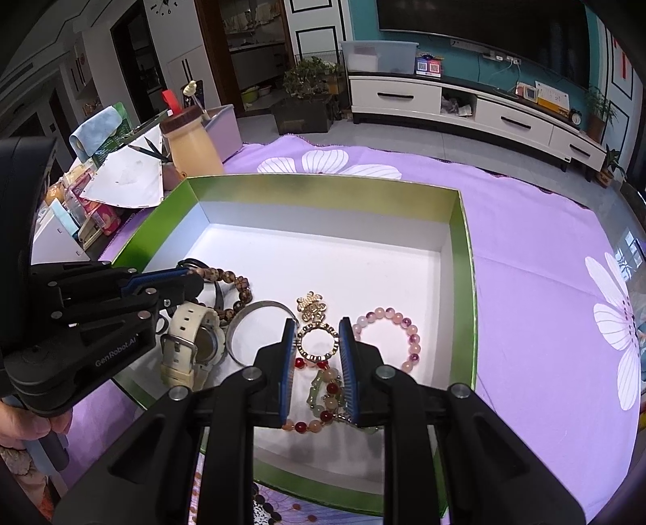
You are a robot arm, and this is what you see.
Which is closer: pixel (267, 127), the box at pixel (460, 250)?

the box at pixel (460, 250)

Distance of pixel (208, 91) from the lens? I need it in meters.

1.950 m

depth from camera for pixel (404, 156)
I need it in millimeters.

346 mm

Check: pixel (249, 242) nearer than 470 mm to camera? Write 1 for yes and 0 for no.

1

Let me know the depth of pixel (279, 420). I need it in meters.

0.065 m

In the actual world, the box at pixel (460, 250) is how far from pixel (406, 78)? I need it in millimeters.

1574 mm

